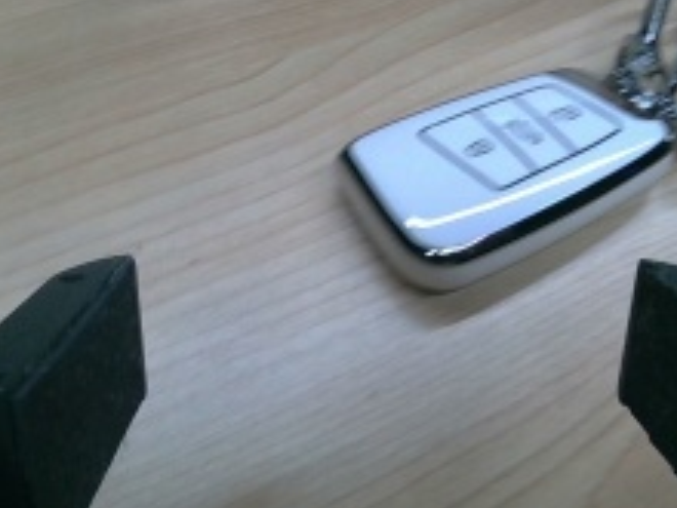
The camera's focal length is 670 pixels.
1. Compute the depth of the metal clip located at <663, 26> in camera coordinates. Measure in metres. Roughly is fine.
The camera is 0.18 metres from the metal clip located at <663, 26>.
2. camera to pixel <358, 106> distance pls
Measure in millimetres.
It's roughly 170 millimetres from the lens.
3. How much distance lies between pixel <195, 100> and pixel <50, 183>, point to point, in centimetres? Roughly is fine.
Approximately 4 centimetres.
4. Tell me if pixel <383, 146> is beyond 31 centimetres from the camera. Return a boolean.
False
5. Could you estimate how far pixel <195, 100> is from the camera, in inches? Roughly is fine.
Its depth is about 7 inches.
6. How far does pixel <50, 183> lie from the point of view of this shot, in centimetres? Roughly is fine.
About 16 centimetres from the camera.
